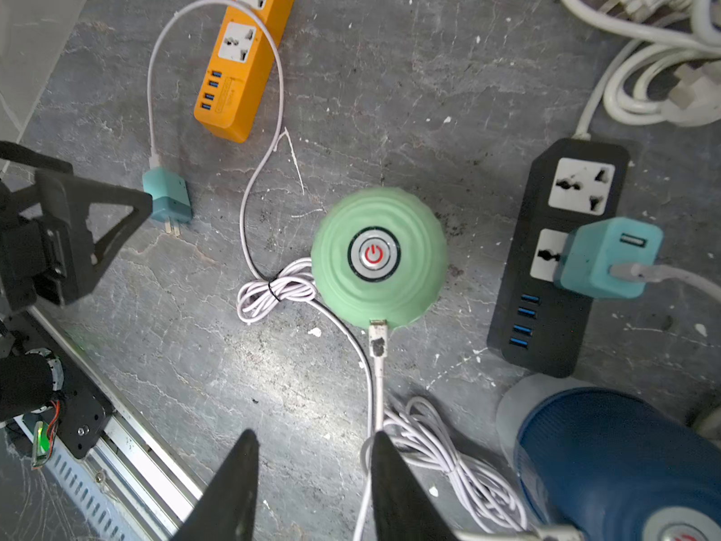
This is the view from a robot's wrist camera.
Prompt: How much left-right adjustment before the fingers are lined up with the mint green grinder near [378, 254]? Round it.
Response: Right: 3cm.

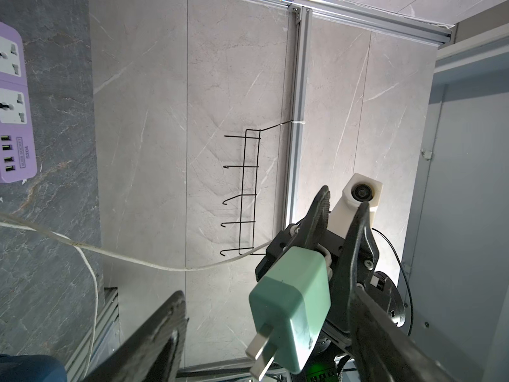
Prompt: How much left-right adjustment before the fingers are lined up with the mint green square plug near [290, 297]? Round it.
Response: Right: 1cm.

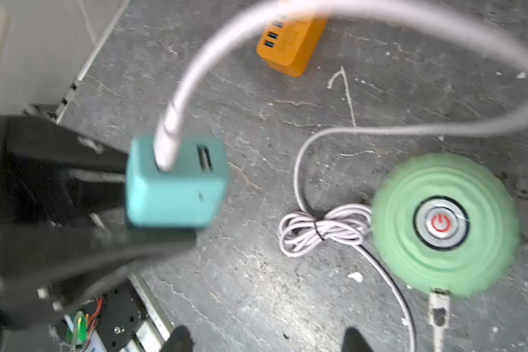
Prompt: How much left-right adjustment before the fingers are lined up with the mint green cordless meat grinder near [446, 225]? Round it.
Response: Right: 10cm.

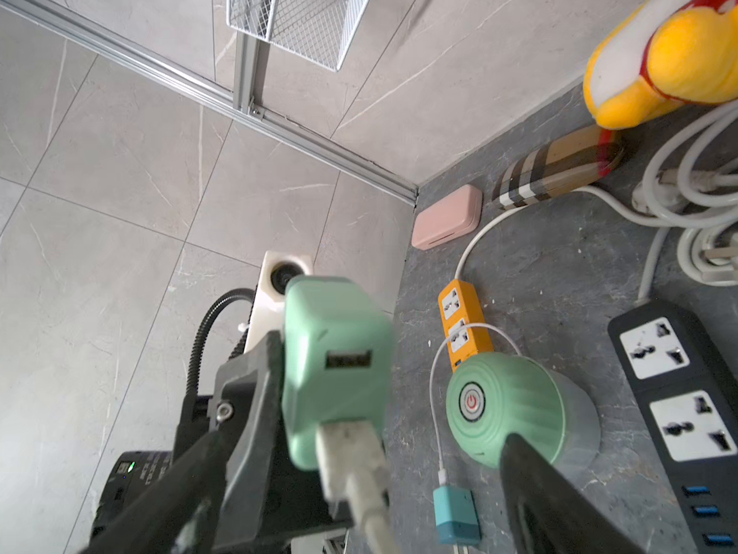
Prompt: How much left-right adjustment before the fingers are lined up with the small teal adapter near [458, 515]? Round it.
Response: Right: 10cm.

